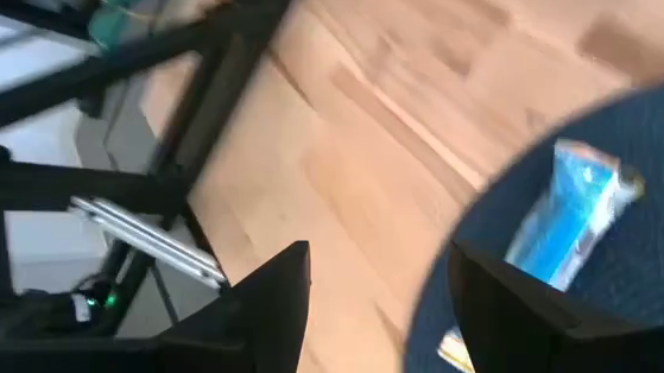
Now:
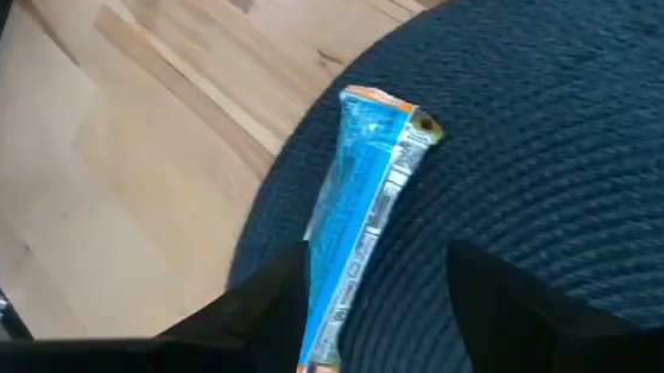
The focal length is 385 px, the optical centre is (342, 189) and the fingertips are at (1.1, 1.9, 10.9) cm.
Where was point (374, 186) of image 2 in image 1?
[581, 225]
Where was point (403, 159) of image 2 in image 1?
[607, 208]
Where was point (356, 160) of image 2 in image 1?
[567, 202]
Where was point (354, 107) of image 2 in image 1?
[566, 157]
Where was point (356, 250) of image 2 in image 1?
[562, 271]
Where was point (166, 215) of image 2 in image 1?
[373, 228]
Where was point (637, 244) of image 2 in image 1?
out of view
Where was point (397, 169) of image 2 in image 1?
[601, 214]
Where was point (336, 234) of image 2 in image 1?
[544, 256]
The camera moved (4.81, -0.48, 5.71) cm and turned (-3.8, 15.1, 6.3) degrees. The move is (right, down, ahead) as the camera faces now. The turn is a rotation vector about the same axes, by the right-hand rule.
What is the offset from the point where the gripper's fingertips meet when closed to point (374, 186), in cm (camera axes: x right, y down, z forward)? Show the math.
Same point in image 1: (581, 225)
Lens distortion: small
Corrected for the turn = (581, 225) rotated by (3.8, -15.1, -6.3) degrees = (458, 178)
Disparity in x = 458 - 374 = 84 px
Pixels from centre = 458 - 342 = 116 px
Depth = (focal length * move right - pixels from centre * move ahead) / disparity = (385 * 4.81 - 116 * 5.71) / 84 = (1851.85 - 662.36) / 84 = 1189.49 / 84 = 14.2 cm
Right of the camera = (x - centre x) * depth / focal length = (374 - 342) * 14.2 / 385 = 1.2 cm
Down from the camera = (y - centre y) * depth / focal length = (186 - 189) * 14.2 / 385 = -0.1 cm
From the fingertips = (right, down, depth) - fingertips = (1.2, -0.1, 14.2) - (1.1, 1.9, 10.9) = (0.1, -2.0, 3.3) cm
Would the fingertips close on that exact spot? no
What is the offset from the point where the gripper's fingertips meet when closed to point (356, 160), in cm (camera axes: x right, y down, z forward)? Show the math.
Same point in image 1: (567, 202)
Lens distortion: small
Corrected for the turn = (567, 202) rotated by (3.8, -15.1, -6.3) degrees = (446, 159)
Disparity in x = 446 - 356 = 90 px
Pixels from centre = 446 - 342 = 104 px
Depth = (focal length * move right - pixels from centre * move ahead) / disparity = (385 * 4.81 - 104 * 5.71) / 90 = (1851.85 - 593.84) / 90 = 1258.01 / 90 = 14.0 cm
Right of the camera = (x - centre x) * depth / focal length = (356 - 342) * 14.0 / 385 = 0.5 cm
Down from the camera = (y - centre y) * depth / focal length = (160 - 189) * 14.0 / 385 = -1.1 cm
From the fingertips = (right, down, depth) - fingertips = (0.5, -1.1, 14.0) - (1.1, 1.9, 10.9) = (-0.6, -3.0, 3.1) cm
Would the fingertips close on that exact spot? no
